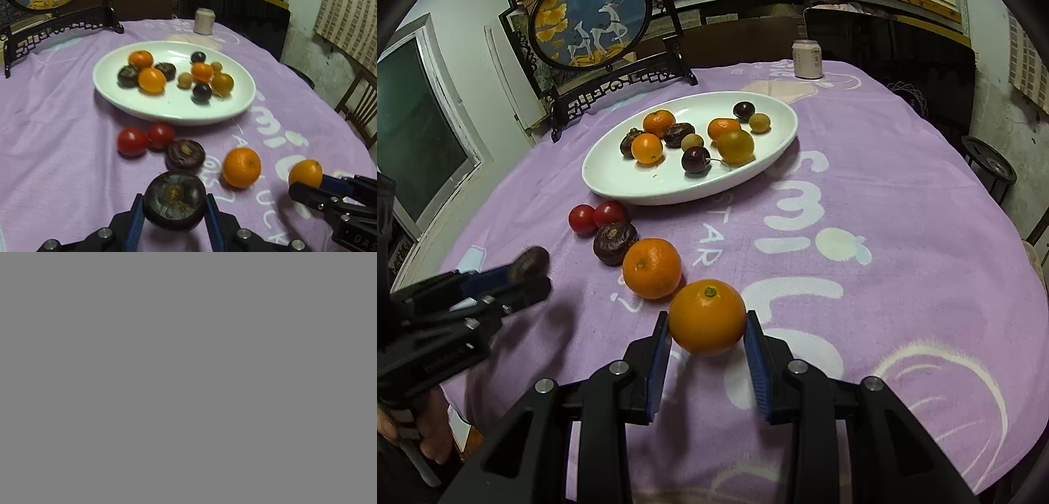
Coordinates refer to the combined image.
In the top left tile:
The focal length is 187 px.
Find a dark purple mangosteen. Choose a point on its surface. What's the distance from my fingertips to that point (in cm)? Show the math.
Where the fingertips would meet: pixel (173, 199), depth ≈ 13.1 cm
Dark purple mangosteen: pixel (174, 205), depth ≈ 10.8 cm
Forward = object depth − fingertip depth = 10.8 − 13.1 = -2.3 cm
Right of the fingertips ≈ 0.1 cm
Down from the fingertips ≈ -0.2 cm
Straight-line distance = √(forward² + right² + down²) = √((-2.3)² + 0.1² + (-0.2)²) = 2.3 cm
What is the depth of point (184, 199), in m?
0.110
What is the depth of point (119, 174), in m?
0.181
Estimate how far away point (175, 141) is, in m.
0.195
